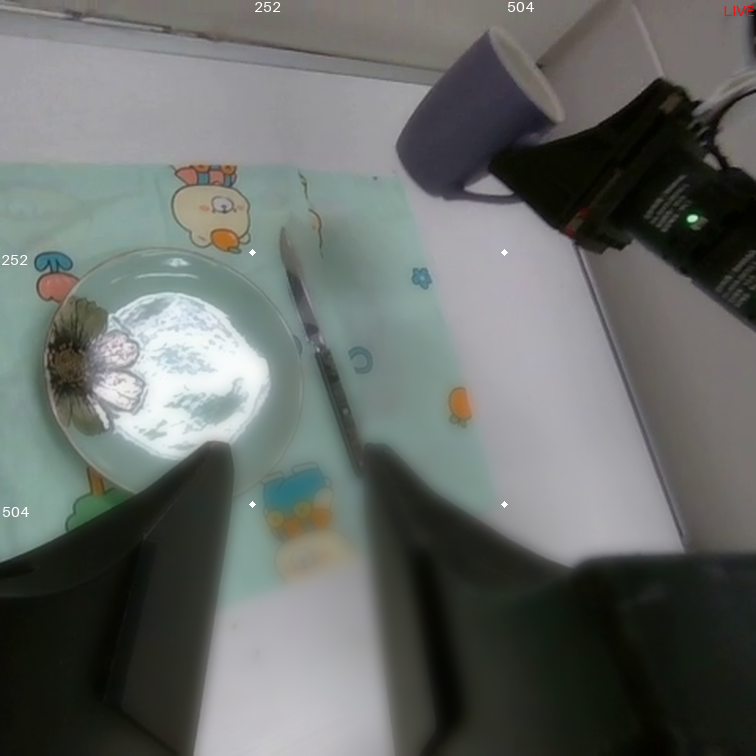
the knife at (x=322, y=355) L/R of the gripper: right
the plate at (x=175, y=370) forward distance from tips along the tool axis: 23 centimeters
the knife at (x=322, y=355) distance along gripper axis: 29 centimeters
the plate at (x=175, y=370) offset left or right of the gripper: left 10 centimeters
